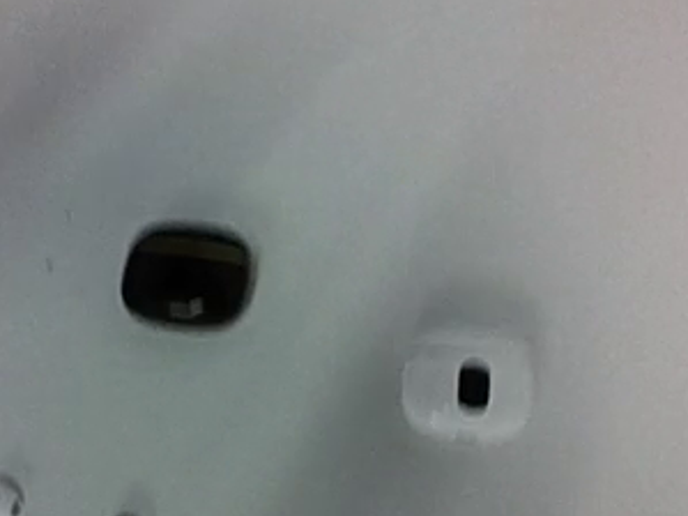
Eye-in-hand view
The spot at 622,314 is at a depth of 34.3 cm.
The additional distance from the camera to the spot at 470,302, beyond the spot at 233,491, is 4.6 cm.
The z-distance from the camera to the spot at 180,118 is 38.8 cm.
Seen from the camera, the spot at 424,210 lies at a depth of 36.5 cm.
